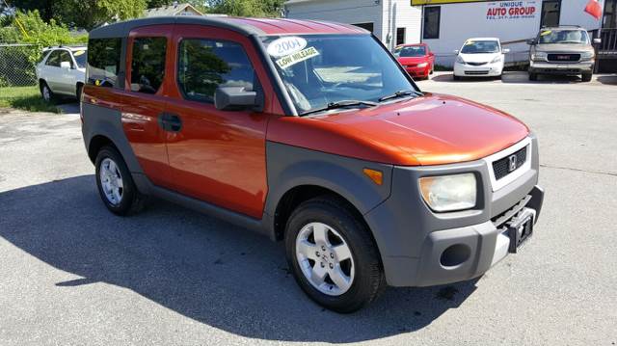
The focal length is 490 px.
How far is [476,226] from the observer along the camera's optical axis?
9.21 feet

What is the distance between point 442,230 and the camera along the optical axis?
2742 millimetres

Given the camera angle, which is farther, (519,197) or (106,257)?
(106,257)

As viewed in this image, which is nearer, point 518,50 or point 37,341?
point 37,341

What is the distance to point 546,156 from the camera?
7.11 meters

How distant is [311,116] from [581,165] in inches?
194

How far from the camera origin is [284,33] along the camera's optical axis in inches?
144

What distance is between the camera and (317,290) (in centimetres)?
333

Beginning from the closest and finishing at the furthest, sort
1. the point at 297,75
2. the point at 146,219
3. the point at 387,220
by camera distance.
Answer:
the point at 387,220 < the point at 297,75 < the point at 146,219

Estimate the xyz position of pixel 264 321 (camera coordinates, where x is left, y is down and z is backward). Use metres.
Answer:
(0.29, 0.98, -3.19)

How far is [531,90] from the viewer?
15484 mm

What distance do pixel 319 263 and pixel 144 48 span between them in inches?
103

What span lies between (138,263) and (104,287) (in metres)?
0.42

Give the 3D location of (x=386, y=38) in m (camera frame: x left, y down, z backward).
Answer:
(-4.80, -8.34, -30.05)

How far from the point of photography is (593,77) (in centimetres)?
1905

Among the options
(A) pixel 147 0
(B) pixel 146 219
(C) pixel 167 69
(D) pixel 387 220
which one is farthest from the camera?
(A) pixel 147 0

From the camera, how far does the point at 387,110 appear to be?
136 inches

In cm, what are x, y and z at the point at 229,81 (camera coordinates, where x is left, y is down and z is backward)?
(59, -69, -367)

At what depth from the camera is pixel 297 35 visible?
3.73 meters

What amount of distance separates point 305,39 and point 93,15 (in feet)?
109

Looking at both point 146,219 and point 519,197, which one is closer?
point 519,197

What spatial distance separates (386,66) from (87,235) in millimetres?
3226

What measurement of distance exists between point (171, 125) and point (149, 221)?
137cm
